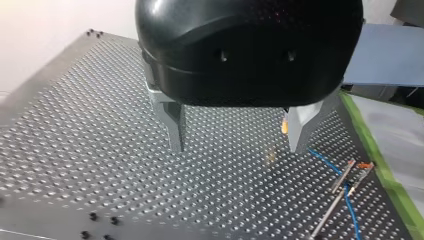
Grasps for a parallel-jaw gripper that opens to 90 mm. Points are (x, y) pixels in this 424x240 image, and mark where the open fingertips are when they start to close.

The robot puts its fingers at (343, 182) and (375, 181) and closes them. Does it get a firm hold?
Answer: Yes

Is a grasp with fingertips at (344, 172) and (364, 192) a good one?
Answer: Yes

